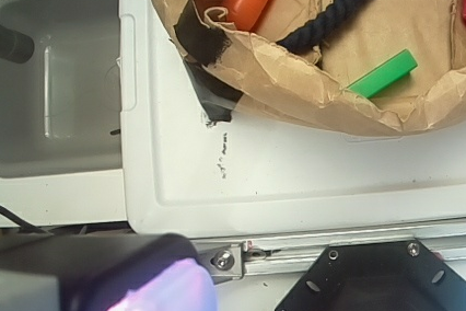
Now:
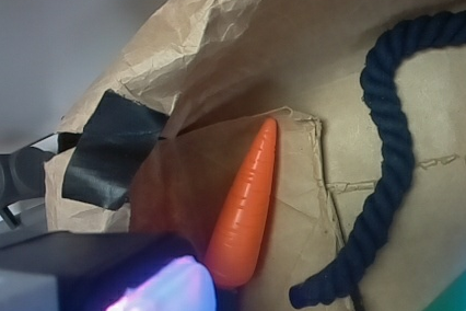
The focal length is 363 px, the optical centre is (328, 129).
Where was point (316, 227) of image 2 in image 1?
[303, 11]
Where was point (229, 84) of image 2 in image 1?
out of view
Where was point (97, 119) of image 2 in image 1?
out of view
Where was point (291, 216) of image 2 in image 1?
[287, 1]
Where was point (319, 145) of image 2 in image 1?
out of view
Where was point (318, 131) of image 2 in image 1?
out of view
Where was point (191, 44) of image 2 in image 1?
out of view
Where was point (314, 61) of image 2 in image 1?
out of view
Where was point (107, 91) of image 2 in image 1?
out of view
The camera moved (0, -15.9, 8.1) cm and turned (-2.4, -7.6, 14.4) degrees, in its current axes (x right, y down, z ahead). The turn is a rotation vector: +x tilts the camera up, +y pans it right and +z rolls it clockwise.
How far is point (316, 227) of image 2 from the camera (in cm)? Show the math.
Same point in image 1: (303, 11)
Lens distortion: small
With the camera's turn undone = (303, 11) rotated by (2.4, 7.6, -14.4) degrees = (320, -1)
Shift in y = -1 - 227 = -228 px
Pixels from centre = -1 - 129 = -130 px
Depth = (focal length * move down - pixels from centre * move ahead) / shift = (363 * (-15.9) - (-130) * 8.1) / (-228) = (-5771.7 - (-1053)) / (-228) = -4718.7 / (-228) = 20.7 cm
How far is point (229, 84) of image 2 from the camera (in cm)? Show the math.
Same point in image 1: out of view, so can't triangulate
Depth ≈ 21.2 cm
